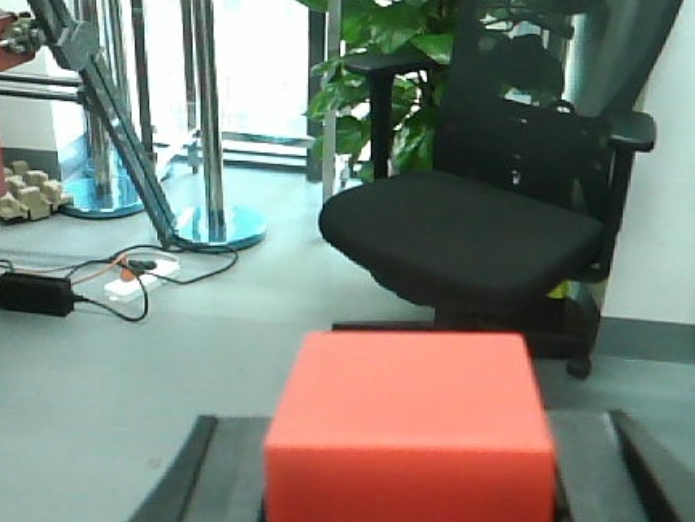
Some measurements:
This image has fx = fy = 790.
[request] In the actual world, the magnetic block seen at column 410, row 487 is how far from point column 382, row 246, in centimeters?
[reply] 135.7
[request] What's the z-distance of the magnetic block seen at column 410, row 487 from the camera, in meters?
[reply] 0.083
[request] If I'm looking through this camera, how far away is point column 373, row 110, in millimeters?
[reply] 1702
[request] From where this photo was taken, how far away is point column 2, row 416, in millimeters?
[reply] 1663
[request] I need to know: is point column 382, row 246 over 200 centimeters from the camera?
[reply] no
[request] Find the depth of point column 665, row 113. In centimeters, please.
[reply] 167.9
